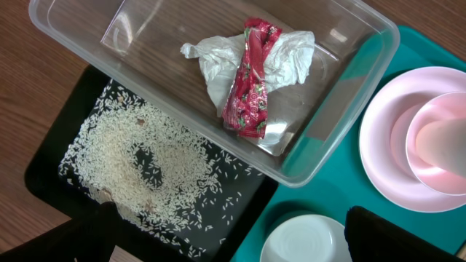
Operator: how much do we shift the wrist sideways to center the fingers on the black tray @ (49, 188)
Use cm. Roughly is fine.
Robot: Left by 25 cm.
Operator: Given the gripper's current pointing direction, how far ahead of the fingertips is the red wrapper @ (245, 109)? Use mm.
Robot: About 181 mm.
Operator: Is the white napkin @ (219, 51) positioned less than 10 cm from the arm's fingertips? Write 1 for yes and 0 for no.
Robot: 0
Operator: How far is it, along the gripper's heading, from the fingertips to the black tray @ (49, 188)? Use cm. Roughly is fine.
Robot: About 18 cm.
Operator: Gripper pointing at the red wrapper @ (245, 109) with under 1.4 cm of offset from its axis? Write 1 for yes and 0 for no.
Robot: 0
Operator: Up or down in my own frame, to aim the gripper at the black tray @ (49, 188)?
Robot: Down.
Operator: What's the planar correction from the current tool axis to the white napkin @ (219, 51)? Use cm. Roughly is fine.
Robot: Left by 2 cm, then up by 4 cm.
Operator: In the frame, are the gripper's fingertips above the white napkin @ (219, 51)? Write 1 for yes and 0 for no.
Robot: 0.
